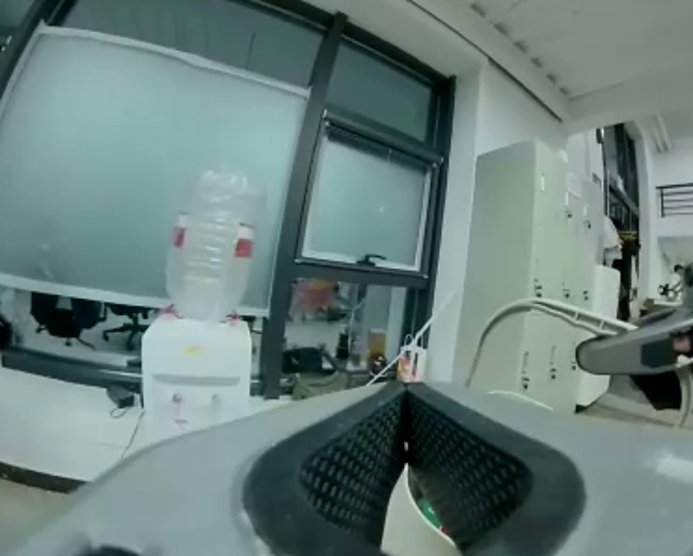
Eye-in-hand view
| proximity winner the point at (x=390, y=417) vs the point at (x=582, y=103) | the point at (x=390, y=417) |
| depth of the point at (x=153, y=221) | 4 ft |
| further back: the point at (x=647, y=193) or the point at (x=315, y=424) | the point at (x=647, y=193) |
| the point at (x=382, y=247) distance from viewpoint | 6 ft |
